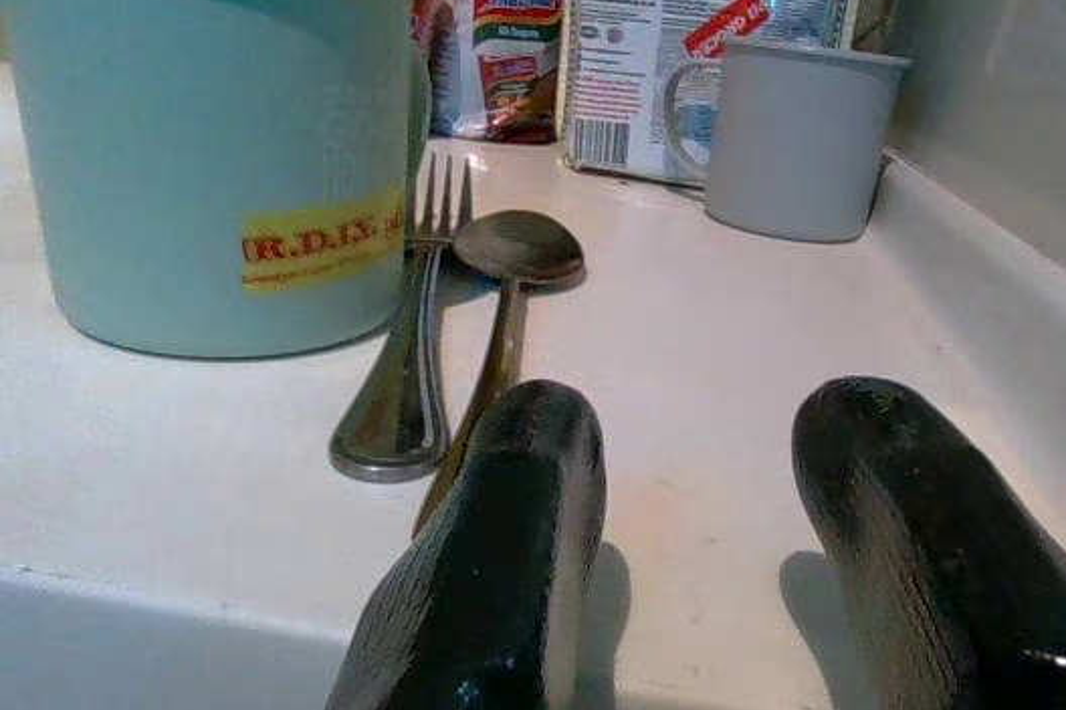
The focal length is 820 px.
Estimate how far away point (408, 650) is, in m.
0.06
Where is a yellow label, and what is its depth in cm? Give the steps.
Location: (311, 245)
Opposite edges: (316, 207), (332, 278)
Span in the image = √((332 − 316)² + (278 − 207)²) = 73 px
Real span ≈ 1.6 cm
Distance from the camera = focal length × real span ÷ span in the image = 820 × 1.6 ÷ 73 = 18.0 cm
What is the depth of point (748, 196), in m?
0.36
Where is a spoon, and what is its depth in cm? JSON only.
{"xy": [517, 249], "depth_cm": 25.6}
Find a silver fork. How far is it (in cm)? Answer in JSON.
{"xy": [392, 432], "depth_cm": 15.1}
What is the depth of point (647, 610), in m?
0.12
